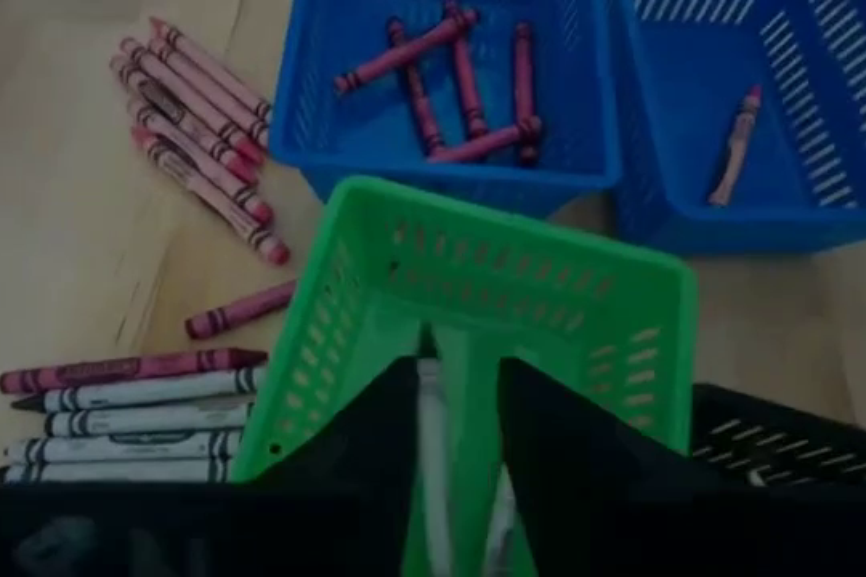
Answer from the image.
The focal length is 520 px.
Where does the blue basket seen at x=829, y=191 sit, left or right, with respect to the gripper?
right
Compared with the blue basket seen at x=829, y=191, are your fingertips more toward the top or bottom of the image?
Bottom
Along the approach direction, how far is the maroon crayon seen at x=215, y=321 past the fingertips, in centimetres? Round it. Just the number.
8
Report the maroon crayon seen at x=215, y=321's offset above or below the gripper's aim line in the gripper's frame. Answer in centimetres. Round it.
down 2
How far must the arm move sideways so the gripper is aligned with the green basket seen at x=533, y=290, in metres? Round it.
right 0.03
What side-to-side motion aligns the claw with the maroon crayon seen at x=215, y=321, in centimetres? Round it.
left 8
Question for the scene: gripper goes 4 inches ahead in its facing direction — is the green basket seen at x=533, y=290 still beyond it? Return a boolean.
False
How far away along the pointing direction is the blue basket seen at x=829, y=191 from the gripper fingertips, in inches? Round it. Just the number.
5
